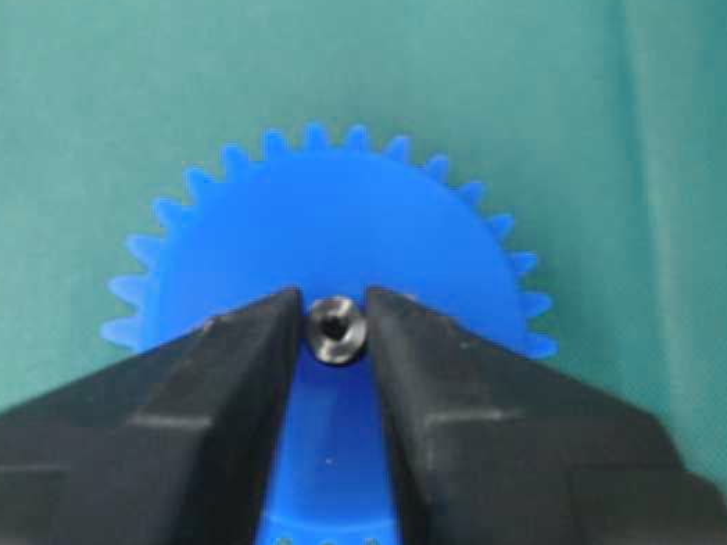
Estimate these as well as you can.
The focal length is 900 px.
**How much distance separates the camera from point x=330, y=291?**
17.4 cm

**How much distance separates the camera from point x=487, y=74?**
21.4 cm

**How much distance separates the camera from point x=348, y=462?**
16.4 cm

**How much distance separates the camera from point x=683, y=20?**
22.1 cm

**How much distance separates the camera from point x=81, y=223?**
19.9 cm

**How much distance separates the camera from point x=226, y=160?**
18.2 cm

